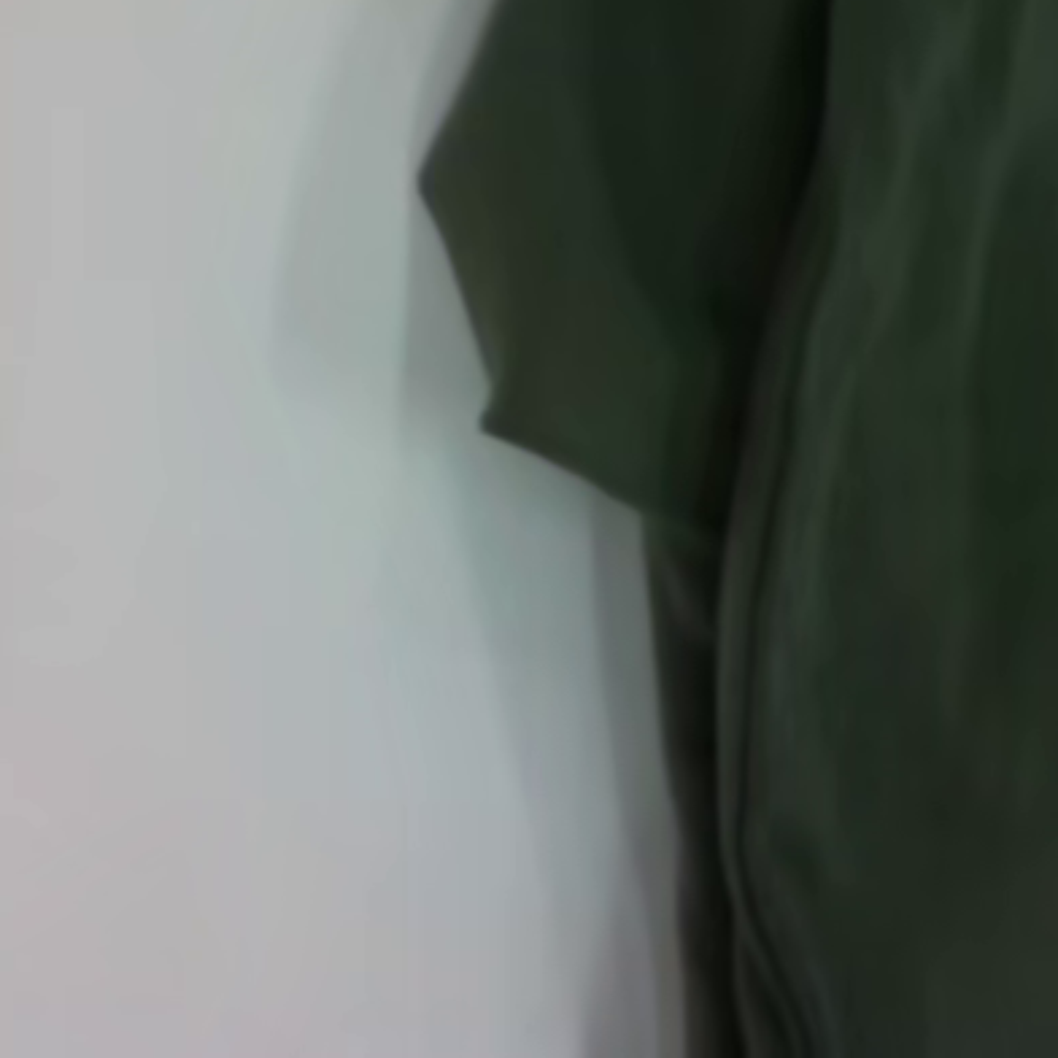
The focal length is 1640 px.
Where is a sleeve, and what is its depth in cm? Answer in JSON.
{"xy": [624, 152], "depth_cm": 19.5}
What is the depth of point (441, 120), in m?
0.189
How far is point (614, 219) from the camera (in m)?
0.194
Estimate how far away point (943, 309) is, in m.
0.218
